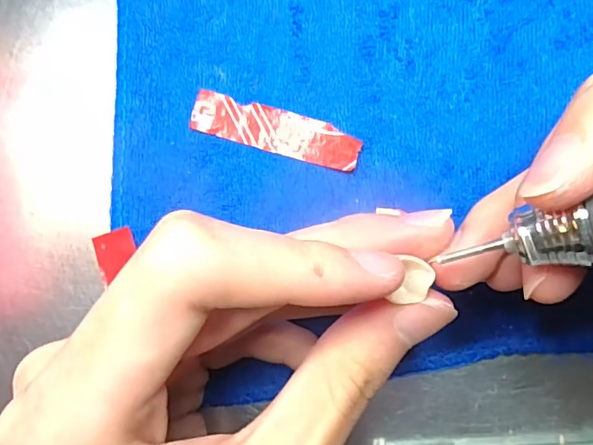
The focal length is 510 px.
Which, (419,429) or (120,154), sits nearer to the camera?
(419,429)

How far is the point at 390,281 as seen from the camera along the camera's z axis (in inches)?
4.10

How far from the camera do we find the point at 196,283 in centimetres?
9.1

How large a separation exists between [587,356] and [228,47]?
0.153 metres

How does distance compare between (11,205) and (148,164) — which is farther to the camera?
(11,205)

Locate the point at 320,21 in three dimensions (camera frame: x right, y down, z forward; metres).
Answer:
(0.008, -0.068, 0.171)

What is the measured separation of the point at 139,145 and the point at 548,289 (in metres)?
0.137

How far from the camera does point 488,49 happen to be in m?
0.161

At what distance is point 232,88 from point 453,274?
10.0 centimetres

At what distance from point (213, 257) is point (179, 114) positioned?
9.9 centimetres

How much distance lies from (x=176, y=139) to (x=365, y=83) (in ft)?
0.220

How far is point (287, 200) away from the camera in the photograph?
168 mm

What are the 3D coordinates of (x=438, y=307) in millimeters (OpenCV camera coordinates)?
(34, 20, 118)

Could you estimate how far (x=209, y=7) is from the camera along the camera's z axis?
0.178 metres

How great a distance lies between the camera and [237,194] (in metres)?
0.171

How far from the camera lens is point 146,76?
179mm

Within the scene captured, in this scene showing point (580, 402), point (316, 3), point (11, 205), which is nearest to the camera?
point (580, 402)

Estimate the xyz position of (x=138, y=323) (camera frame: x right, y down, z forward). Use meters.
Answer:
(-0.028, 0.018, 0.091)

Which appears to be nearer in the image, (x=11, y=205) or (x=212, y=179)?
(x=212, y=179)

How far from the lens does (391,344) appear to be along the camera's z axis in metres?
0.120

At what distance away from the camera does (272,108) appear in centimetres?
17.1

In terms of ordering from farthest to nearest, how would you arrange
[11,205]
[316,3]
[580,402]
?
[11,205] > [316,3] > [580,402]
